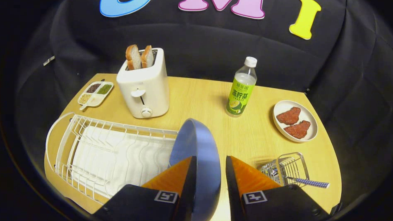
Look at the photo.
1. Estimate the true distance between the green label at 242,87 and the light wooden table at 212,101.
approximately 15.6 centimeters
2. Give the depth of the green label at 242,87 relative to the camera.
approximately 31.8 centimeters
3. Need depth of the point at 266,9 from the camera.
approximately 33.3 centimeters
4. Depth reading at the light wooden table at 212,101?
approximately 45.7 centimeters
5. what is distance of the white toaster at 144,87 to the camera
approximately 29.7 centimeters
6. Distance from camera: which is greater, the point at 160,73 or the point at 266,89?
the point at 266,89
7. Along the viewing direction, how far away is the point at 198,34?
approximately 45.1 centimeters
